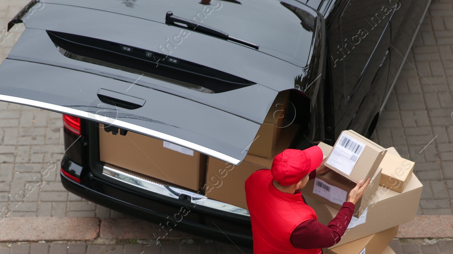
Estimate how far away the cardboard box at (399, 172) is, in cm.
406.2
